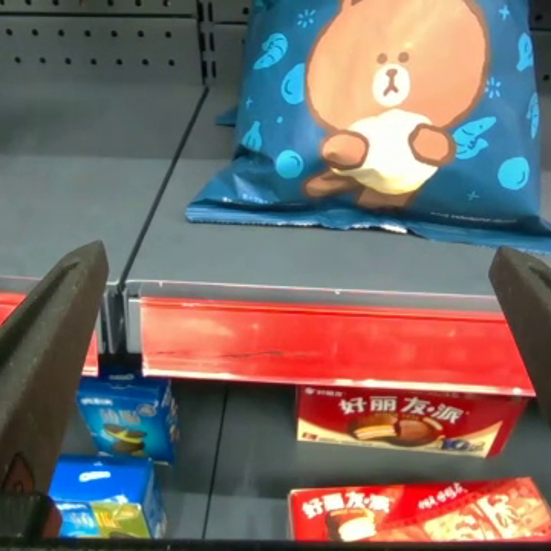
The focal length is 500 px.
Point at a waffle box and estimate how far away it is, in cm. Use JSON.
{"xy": [424, 421], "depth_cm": 59.3}
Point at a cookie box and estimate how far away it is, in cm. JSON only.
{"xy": [444, 511], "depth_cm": 46.6}
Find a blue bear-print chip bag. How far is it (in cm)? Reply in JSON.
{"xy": [386, 120], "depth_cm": 24.9}
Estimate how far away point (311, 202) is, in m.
0.283
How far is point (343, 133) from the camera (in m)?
0.252
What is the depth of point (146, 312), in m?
0.248
